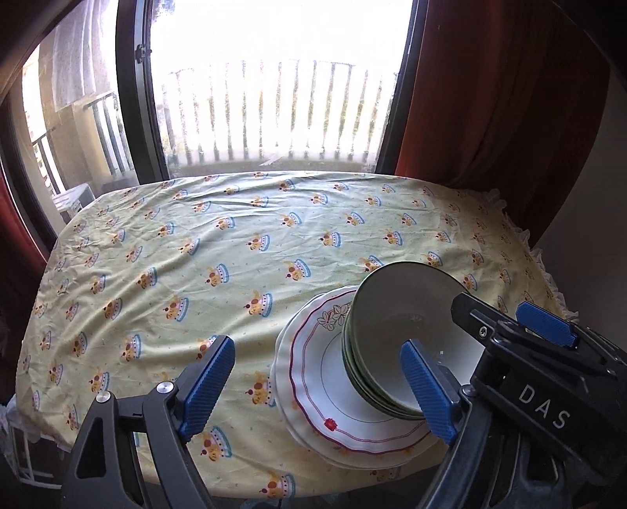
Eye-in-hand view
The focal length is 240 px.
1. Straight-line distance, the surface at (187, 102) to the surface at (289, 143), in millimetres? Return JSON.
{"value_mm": 346}
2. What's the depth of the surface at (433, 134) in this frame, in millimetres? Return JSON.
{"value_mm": 473}
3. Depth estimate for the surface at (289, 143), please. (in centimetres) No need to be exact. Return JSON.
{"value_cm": 66}
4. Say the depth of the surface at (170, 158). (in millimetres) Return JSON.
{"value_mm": 608}
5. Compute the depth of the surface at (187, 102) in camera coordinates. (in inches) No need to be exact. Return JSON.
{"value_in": 19}
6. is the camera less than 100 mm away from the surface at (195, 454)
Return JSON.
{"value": false}
